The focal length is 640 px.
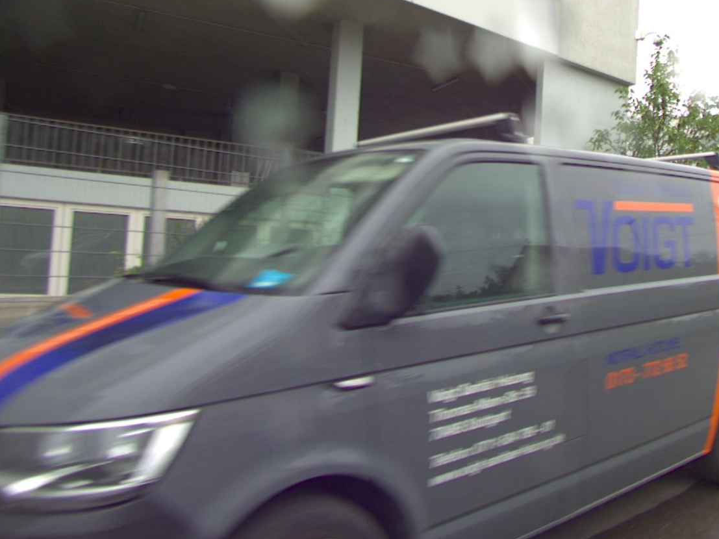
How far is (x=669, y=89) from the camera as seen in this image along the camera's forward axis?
12.0 meters

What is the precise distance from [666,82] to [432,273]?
10846 millimetres

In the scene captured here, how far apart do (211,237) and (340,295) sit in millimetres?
800

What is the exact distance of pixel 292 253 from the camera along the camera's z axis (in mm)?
2237

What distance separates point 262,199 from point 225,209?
0.21 meters

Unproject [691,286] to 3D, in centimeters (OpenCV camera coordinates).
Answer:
(176, 9, 327)

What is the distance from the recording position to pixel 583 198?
9.64 ft

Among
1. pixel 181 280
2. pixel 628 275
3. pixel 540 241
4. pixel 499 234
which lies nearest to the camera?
pixel 181 280

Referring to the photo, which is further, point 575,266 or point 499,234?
point 499,234

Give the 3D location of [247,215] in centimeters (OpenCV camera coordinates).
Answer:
(-60, -29, 358)

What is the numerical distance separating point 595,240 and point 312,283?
1754 mm

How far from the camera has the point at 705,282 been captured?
341 centimetres

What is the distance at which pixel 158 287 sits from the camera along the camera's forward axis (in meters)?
2.54

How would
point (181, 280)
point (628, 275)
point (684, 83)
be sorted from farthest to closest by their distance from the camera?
point (684, 83)
point (628, 275)
point (181, 280)

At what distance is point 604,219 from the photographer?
118 inches

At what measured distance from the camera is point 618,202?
10.1 ft

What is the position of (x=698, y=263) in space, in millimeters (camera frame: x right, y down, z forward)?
(1881, -27, 3399)

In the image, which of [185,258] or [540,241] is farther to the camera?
[185,258]

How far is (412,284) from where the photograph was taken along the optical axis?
3.57 meters

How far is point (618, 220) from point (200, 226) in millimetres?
2158

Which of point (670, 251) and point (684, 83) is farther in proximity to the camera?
point (684, 83)

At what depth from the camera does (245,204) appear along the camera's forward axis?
3.54 metres

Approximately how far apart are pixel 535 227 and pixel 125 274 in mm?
1852
